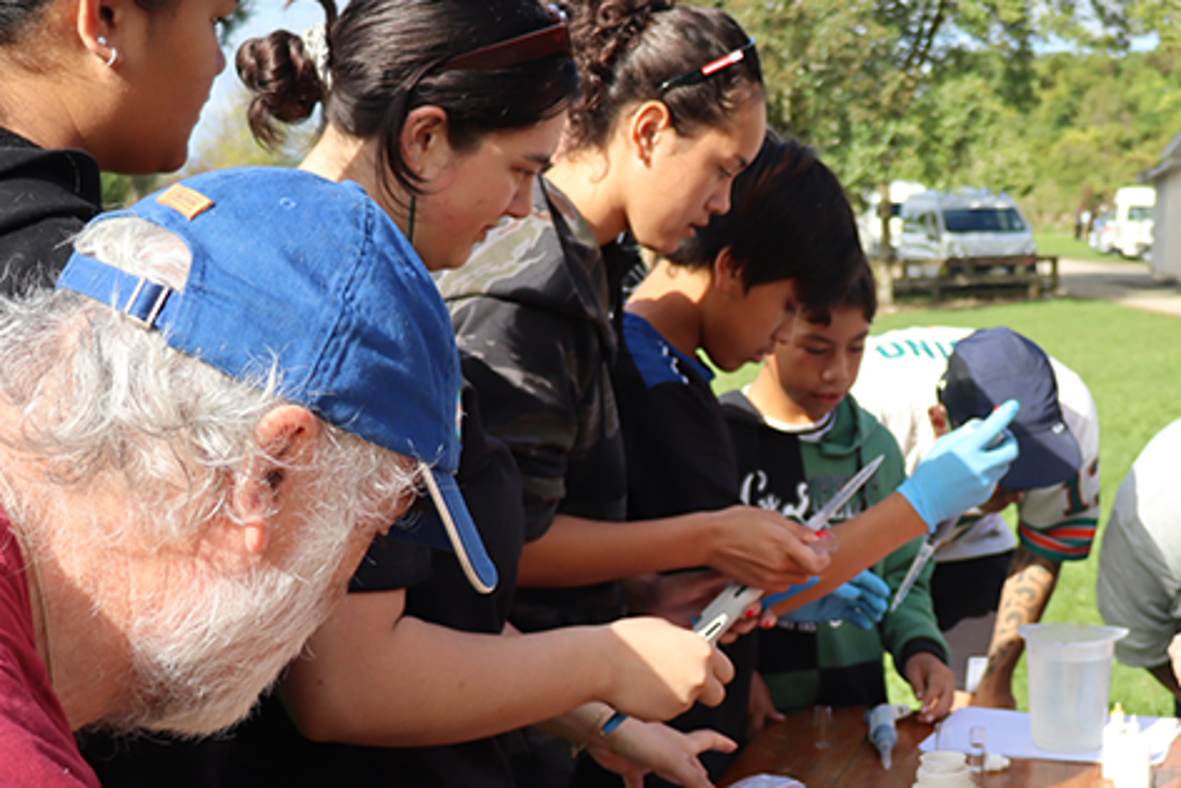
the blue cap @ x=314, y=321 distance to camera: 1.19 m
measured distance the metal tool @ x=754, y=594 to the blue cap @ x=314, y=321: 1.13 m
point x=73, y=96 to point x=263, y=441 depth separation: 0.45 m
larger camera distance point x=459, y=684 or the metal tool @ x=754, y=594: the metal tool @ x=754, y=594
point x=1062, y=729 distance from viewpoint: 2.47 m
measured distance point x=459, y=684 to point x=263, y=441: 0.53 m
point x=1062, y=729 distance from point x=73, y=96: 1.27 m
